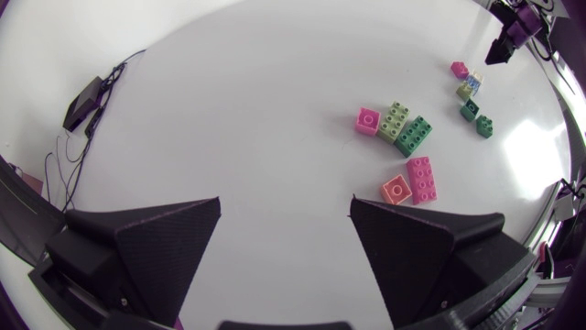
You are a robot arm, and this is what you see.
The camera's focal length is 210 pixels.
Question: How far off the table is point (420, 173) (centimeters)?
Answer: Roughly 1.8 cm

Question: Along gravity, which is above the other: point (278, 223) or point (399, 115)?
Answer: Point (399, 115)

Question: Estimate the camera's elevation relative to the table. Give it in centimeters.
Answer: Roughly 27.7 cm

